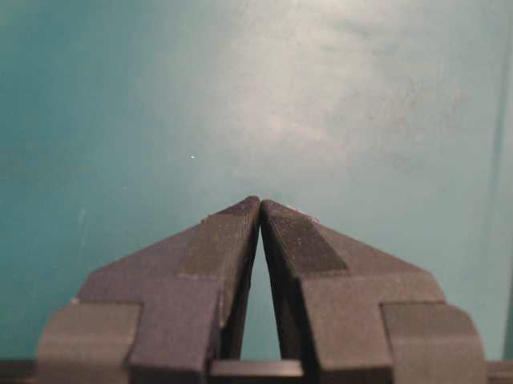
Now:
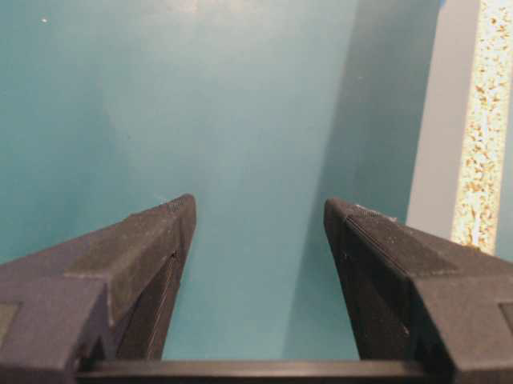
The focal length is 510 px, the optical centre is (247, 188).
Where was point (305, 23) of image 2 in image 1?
[477, 191]
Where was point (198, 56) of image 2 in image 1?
[358, 212]
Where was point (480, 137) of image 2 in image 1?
out of view
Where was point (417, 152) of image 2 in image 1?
out of view
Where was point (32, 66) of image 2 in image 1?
[174, 200]
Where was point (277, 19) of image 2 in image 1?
[445, 183]
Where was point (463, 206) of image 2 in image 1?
out of view
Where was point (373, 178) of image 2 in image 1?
out of view
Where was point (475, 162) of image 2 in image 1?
out of view
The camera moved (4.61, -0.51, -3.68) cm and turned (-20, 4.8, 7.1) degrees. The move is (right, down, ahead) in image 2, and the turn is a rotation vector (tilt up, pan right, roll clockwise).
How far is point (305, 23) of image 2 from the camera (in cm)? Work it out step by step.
Same point in image 1: (477, 191)
Lens distortion: small
With the camera's turn undone = (477, 191) rotated by (20, -4.8, -7.1) degrees = (428, -19)
Parallax in x = 428 - 305 = 123 px
Pixels from centre = 428 - 247 = 181 px
Depth = (focal length * move right - pixels from centre * move ahead) / parallax = (510 * 4.61 - 181 * (-3.68)) / 123 = (2351.1 - (-666.08)) / 123 = 3017.18 / 123 = 24.5 cm
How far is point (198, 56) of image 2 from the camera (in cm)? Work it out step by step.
Same point in image 1: (358, 212)
Lens distortion: small
With the camera's turn undone = (358, 212) rotated by (20, -4.8, -7.1) degrees = (309, 18)
Parallax in x = 309 - 198 = 111 px
Pixels from centre = 309 - 247 = 62 px
Depth = (focal length * move right - pixels from centre * move ahead) / parallax = (510 * 4.61 - 62 * (-3.68)) / 111 = (2351.1 - (-228.16)) / 111 = 2579.26 / 111 = 23.2 cm
